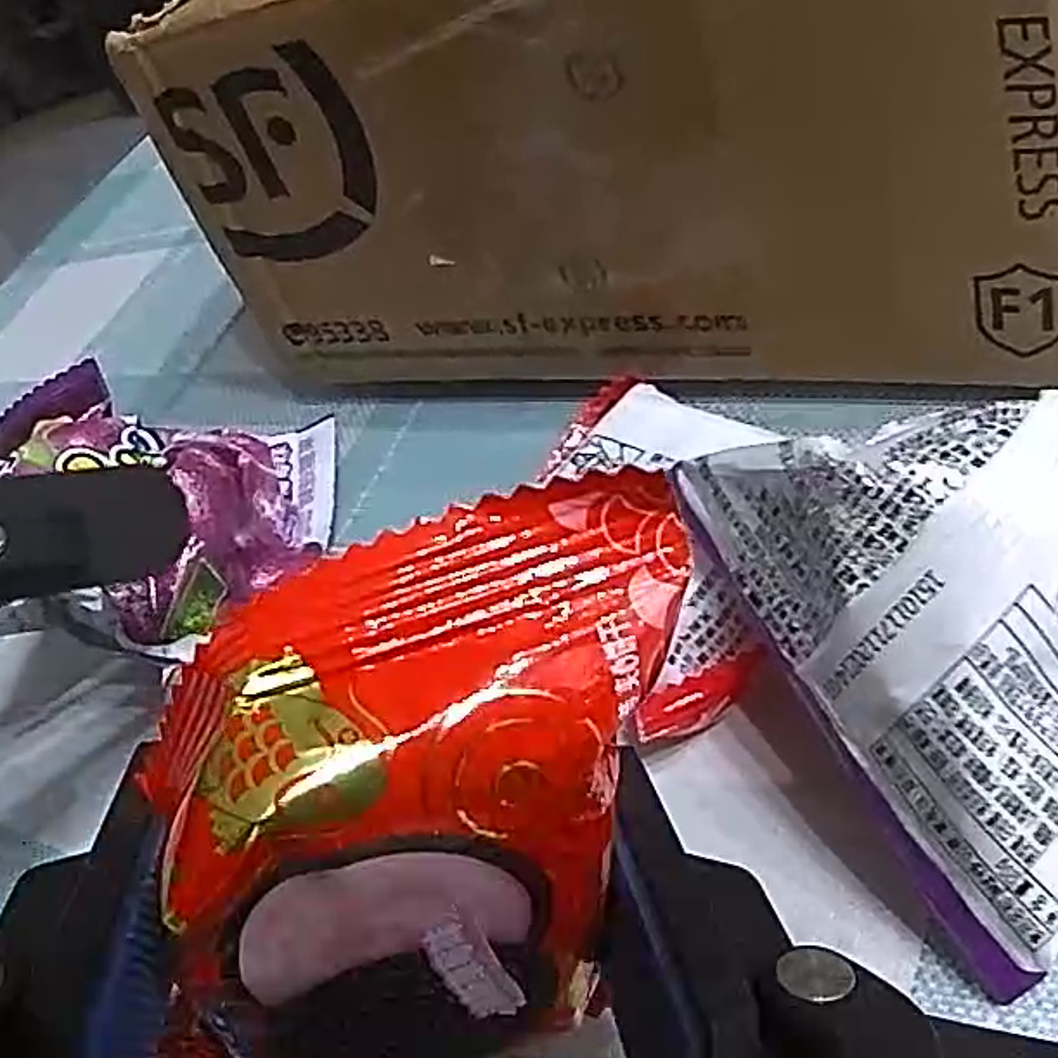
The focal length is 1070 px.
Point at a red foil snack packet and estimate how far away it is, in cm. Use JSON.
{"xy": [378, 767], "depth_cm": 9.6}
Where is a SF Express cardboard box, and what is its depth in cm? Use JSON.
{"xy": [541, 103], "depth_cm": 17.6}
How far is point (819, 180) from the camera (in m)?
0.162
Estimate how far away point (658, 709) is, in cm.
15.0
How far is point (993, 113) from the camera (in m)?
0.136
